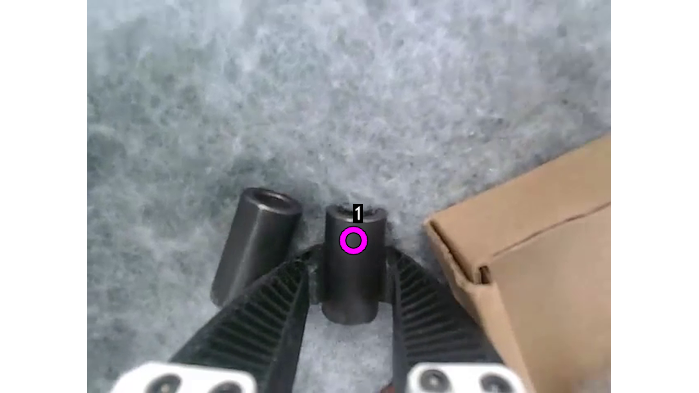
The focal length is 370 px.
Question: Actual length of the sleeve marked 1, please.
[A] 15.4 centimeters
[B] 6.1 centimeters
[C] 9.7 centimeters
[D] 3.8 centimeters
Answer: [D]

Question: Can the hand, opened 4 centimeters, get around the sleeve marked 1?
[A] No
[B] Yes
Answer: [B]

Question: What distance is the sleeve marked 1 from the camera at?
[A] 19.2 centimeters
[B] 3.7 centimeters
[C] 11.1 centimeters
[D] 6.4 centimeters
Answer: [C]

